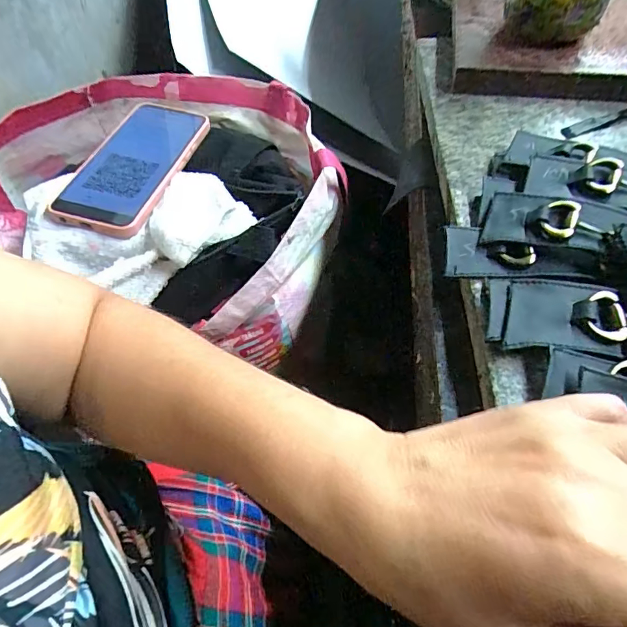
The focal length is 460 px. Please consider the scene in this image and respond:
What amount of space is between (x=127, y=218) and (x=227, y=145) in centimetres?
13.2

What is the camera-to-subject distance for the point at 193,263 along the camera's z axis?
36.8 cm

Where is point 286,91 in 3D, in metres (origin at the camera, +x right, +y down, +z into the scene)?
(-0.028, -0.224, 0.465)

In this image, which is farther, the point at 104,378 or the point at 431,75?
the point at 431,75

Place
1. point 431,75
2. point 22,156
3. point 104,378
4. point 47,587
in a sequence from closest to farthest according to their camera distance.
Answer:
point 47,587 → point 104,378 → point 431,75 → point 22,156

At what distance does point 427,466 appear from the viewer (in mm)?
158

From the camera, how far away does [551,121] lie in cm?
34.4

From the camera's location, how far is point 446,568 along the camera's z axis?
0.134 meters

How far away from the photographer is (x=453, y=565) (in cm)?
13.4

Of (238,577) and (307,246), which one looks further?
(307,246)

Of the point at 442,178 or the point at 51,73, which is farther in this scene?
the point at 51,73

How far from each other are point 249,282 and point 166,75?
0.872ft

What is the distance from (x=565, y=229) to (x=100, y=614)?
0.991 ft

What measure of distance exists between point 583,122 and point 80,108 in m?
0.470

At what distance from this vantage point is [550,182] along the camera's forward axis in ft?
0.915

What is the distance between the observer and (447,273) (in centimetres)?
26.1

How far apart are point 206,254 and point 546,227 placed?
243mm

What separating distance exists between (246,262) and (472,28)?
27.5 cm

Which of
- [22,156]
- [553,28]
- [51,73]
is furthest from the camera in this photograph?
[51,73]

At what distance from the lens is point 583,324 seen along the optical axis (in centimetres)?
22.7

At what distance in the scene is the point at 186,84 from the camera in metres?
0.486

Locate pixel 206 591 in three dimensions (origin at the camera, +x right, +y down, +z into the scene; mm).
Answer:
(-64, 166, 274)

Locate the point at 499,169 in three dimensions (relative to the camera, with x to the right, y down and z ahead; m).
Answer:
(0.121, -0.094, 0.300)
